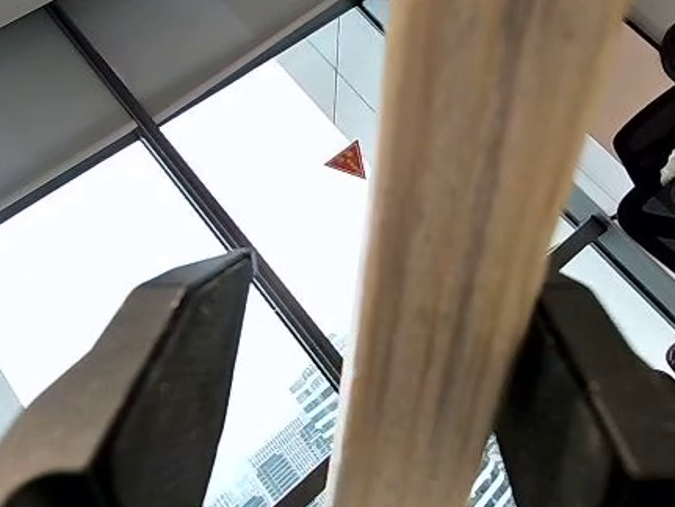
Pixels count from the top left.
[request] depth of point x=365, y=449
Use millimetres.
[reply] roughly 81 millimetres
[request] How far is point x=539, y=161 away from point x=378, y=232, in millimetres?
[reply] roughly 24 millimetres
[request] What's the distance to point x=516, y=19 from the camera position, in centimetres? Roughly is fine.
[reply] roughly 6 centimetres
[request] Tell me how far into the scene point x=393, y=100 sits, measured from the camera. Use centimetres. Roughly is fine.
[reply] roughly 6 centimetres
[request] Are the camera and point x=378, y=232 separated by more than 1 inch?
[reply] yes
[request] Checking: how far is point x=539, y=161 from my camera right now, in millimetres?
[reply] roughly 62 millimetres
